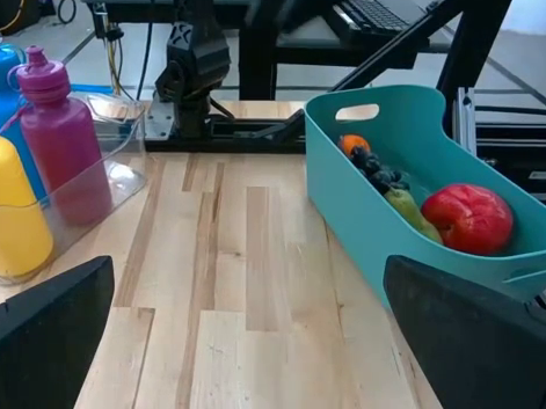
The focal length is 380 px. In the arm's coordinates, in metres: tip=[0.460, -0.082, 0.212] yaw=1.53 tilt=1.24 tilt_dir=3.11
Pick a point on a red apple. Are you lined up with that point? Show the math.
Red apple: at (467, 212)
Going straight down, the gripper lands: below the image
Error right in the image ≈ 0.230 m
Error up in the image ≈ 0.204 m
Image right, in the arm's axes = (cos(yaw), sin(yaw)) = (cos(1.53), sin(1.53)) = (0.041, 0.999)
Image up, in the arm's axes = (-sin(yaw), cos(yaw)) = (-0.999, 0.041)
Move = error right × image right + error up × image up = 0.230 × (0.041, 0.999) + 0.204 × (-0.999, 0.041) = (-0.194, 0.238) m
Goal = tip + move = (0.460, -0.082) + (-0.194, 0.238) = (0.266, 0.156) m
Distance to move = √((-0.194)² + 0.238²) = 0.307 m
Lined up (within 0.02 m)? 0.307 ≥ 0.02, so no
